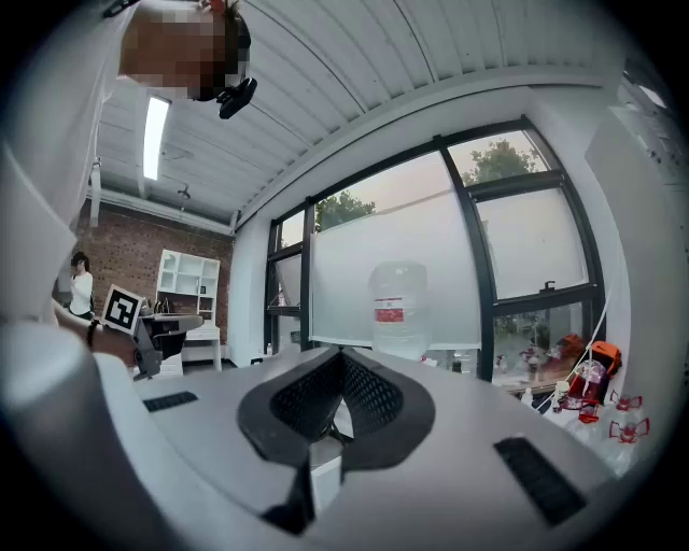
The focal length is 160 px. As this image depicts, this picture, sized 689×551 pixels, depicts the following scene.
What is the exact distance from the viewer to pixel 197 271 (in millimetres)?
2204

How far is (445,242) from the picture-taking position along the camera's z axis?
1.090 metres

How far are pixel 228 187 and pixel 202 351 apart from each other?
281.2cm

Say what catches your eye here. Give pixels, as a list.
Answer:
- clear bottle (401, 311)

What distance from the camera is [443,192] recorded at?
3.716ft

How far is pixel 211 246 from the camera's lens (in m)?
2.601

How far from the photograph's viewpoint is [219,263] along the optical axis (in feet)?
8.287

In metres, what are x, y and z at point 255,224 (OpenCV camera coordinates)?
(-1.466, -0.761, 2.408)

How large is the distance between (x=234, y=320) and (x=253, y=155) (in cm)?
256.6

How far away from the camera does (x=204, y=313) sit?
2.248 m

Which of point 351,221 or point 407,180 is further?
point 351,221

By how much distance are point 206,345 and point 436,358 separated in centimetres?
343.9

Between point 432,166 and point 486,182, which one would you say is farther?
point 432,166

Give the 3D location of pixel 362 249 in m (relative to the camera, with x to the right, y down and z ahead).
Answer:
(0.161, -0.207, 1.532)

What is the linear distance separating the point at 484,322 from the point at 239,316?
3.008 m

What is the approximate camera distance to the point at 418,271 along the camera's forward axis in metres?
0.645

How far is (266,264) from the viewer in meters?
2.448

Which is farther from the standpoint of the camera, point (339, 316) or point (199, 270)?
point (199, 270)
